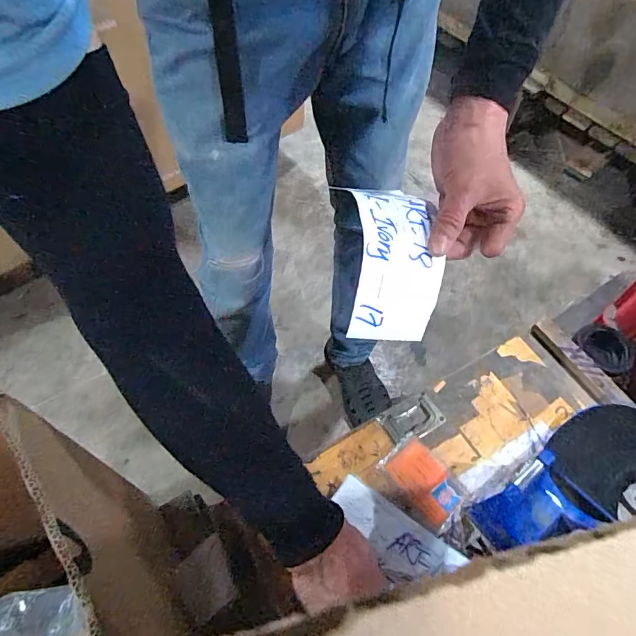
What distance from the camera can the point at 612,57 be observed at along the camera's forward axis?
3.849ft

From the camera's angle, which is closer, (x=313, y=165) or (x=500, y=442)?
(x=500, y=442)

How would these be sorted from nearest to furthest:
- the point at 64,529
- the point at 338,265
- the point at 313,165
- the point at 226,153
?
the point at 64,529, the point at 226,153, the point at 338,265, the point at 313,165

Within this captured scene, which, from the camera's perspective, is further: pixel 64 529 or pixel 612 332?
pixel 612 332

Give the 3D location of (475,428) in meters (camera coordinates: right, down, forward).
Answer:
(0.198, 0.139, 0.540)

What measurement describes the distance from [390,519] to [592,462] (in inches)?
10.24

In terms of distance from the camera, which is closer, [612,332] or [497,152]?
[497,152]

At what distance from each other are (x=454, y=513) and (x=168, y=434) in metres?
0.347

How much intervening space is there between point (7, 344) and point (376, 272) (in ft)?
3.401

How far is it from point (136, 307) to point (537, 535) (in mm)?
431

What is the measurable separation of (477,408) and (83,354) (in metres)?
0.896

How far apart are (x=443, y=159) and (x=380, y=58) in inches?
10.07

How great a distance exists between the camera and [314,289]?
1171 mm

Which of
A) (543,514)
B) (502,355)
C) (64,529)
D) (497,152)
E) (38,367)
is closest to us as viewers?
(64,529)

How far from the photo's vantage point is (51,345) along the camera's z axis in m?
1.040

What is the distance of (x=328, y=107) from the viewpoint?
589 millimetres

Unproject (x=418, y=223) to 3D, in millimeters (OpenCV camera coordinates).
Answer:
(84, -80, 362)

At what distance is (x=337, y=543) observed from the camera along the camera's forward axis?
345mm

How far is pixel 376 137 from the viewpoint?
1.966ft

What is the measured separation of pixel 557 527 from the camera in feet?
1.395

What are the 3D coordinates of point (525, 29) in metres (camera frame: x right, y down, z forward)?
(0.166, -0.230, 0.342)

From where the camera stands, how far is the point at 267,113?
48.7 cm

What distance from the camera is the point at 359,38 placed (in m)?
0.508
